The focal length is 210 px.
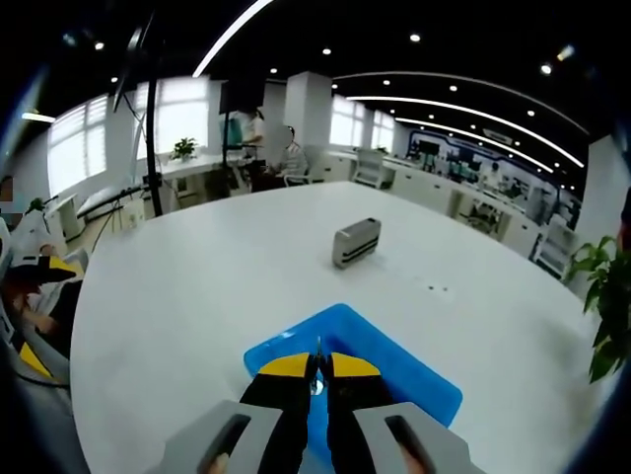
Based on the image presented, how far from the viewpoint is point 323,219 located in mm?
558

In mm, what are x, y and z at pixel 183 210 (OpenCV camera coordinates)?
(-430, -137, 561)

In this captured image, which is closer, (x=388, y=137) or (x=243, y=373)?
(x=243, y=373)

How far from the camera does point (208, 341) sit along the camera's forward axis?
21.1 cm

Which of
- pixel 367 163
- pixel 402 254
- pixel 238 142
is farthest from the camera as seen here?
pixel 367 163

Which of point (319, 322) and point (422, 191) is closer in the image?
point (319, 322)

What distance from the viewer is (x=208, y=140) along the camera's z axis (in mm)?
3387

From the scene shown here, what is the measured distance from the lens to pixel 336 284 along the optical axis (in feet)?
1.07

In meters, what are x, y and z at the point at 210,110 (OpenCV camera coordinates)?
(-2.175, -2.905, 3.069)

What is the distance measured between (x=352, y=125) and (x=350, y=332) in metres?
6.22

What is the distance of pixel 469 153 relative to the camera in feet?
12.27

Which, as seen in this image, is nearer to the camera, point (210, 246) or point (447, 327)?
point (447, 327)

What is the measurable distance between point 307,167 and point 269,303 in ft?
7.00

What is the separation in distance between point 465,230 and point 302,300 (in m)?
0.69

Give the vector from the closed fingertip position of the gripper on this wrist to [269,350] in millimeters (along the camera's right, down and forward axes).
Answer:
(-47, 24, 43)

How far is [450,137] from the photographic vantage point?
423.4cm

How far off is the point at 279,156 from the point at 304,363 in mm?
2306

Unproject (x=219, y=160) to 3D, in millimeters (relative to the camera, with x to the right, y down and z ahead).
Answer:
(-1042, -985, 1875)

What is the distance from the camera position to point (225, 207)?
594 mm

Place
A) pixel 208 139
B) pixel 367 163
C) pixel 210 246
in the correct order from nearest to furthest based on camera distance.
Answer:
1. pixel 210 246
2. pixel 367 163
3. pixel 208 139

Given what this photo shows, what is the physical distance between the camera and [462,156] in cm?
390.7

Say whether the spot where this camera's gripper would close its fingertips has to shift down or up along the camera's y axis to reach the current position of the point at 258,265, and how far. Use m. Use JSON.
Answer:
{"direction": "up", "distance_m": 0.042}

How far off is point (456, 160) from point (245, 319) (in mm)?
5860

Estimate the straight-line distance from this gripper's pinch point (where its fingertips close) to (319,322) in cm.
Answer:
7.9

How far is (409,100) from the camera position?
138.54 inches

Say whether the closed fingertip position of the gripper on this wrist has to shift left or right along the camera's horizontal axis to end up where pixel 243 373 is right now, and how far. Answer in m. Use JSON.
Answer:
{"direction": "left", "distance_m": 0.083}

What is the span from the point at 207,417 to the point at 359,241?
13.56 inches
